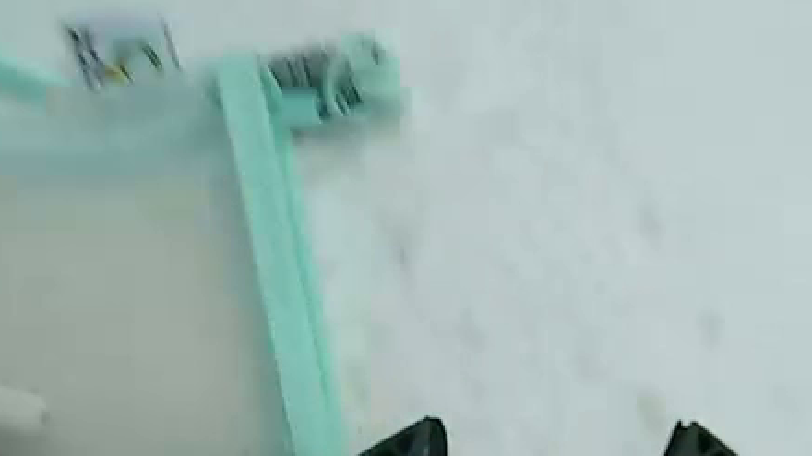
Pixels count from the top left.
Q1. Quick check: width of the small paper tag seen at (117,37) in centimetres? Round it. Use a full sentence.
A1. The small paper tag seen at (117,37) measures 3 cm across.

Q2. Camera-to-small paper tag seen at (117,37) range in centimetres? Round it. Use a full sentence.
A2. The small paper tag seen at (117,37) lies at roughly 25 cm from the camera.

